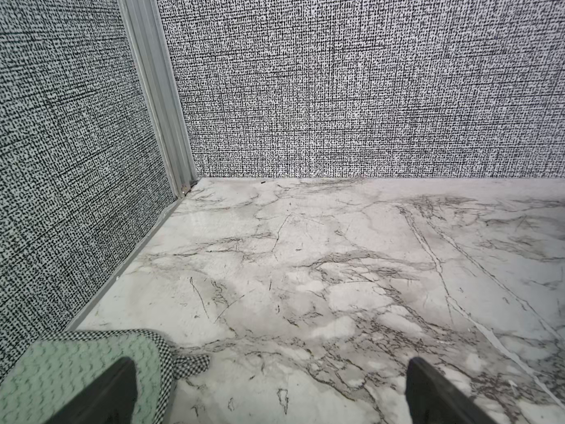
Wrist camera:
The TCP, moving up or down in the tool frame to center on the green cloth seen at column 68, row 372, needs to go 4.1 inches down.
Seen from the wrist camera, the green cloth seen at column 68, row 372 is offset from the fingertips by 5.8 inches to the left.
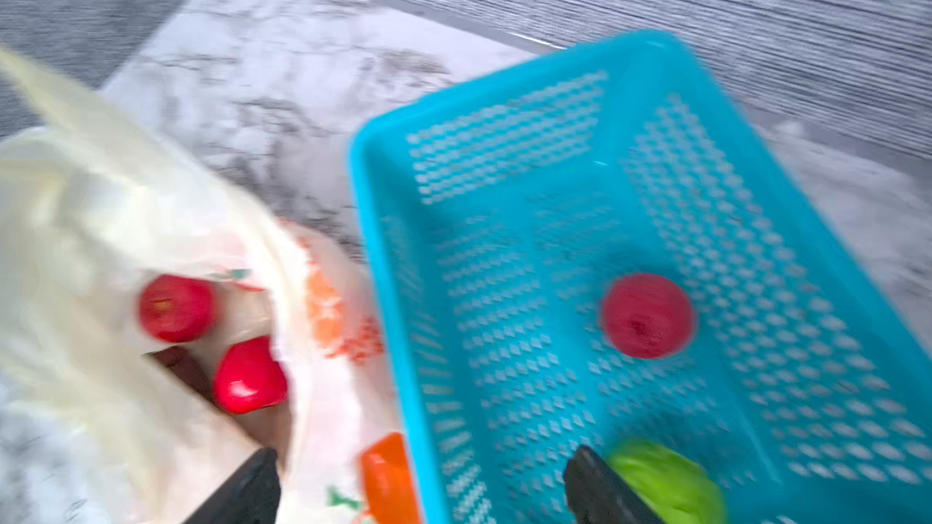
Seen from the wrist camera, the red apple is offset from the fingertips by 6.1 inches to the right.
